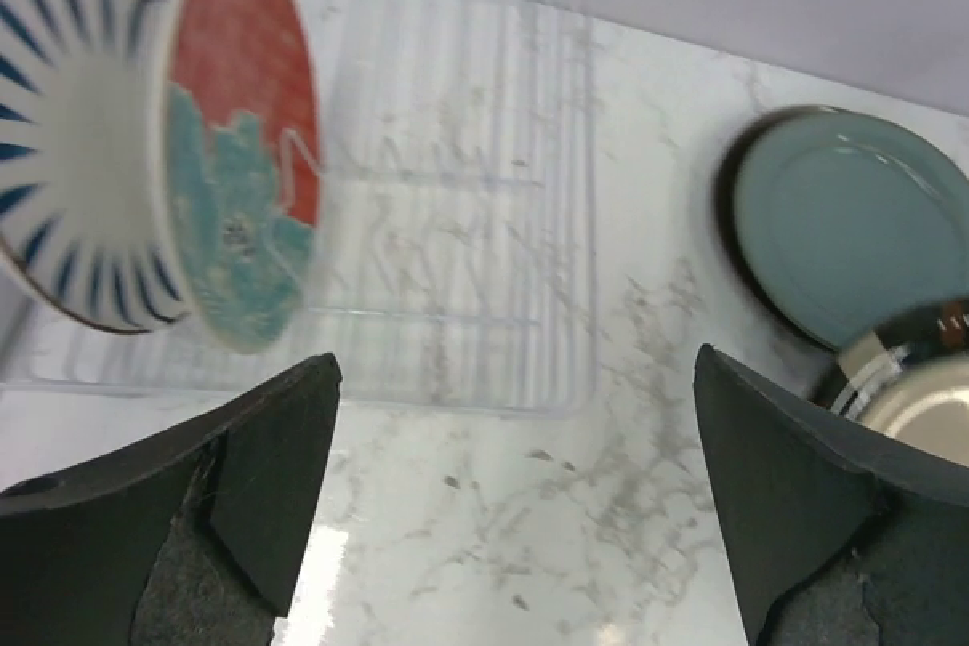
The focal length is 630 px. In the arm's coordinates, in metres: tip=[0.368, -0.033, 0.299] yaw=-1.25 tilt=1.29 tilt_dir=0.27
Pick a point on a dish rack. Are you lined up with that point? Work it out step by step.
Dish rack: at (450, 297)
Going straight down, the gripper lands at: (450, 492)
Offset right in the picture ~ -0.004 m
Offset up in the picture ~ 0.136 m
Picture right, in the arm's axes = (cos(yaw), sin(yaw)) = (cos(-1.25), sin(-1.25)) = (0.315, -0.949)
Picture up, in the arm's axes = (-sin(yaw), cos(yaw)) = (0.949, 0.315)
Move = offset right * picture right + offset up * picture up = -0.004 * (0.315, -0.949) + 0.136 * (0.949, 0.315) = (0.128, 0.047) m
Goal = tip + move = (0.368, -0.033) + (0.128, 0.047) = (0.496, 0.014) m
Length of the move = sqrt(0.128**2 + 0.047**2) = 0.136 m
Lined up (within 0.02 m)? 0.136 >= 0.02, so no
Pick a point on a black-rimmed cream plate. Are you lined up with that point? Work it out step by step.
Black-rimmed cream plate: at (80, 247)
Going straight down, the gripper lands at: (450, 492)
Offset right in the picture ~ -0.198 m
Offset up in the picture ~ 0.106 m
Picture right, in the arm's axes = (cos(yaw), sin(yaw)) = (cos(-1.25), sin(-1.25)) = (0.315, -0.949)
Picture up, in the arm's axes = (-sin(yaw), cos(yaw)) = (0.949, 0.315)
Move = offset right * picture right + offset up * picture up = -0.198 * (0.315, -0.949) + 0.106 * (0.949, 0.315) = (0.038, 0.221) m
Goal = tip + move = (0.368, -0.033) + (0.038, 0.221) = (0.406, 0.188) m
Length of the move = sqrt(0.038**2 + 0.221**2) = 0.224 m
Lined up (within 0.02 m)? 0.224 >= 0.02, so no
